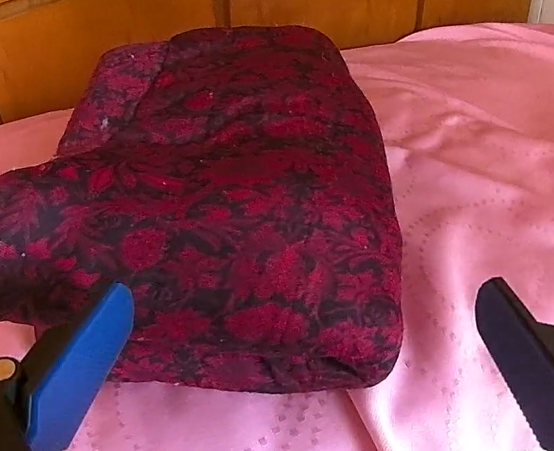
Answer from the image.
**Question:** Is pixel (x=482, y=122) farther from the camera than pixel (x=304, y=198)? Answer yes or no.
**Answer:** yes

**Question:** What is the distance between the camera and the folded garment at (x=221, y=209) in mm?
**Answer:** It's 176 mm away.

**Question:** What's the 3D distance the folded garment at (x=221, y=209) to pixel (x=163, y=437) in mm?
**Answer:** Straight line: 145 mm.

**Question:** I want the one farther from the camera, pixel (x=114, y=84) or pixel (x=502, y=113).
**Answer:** Probably pixel (x=502, y=113).

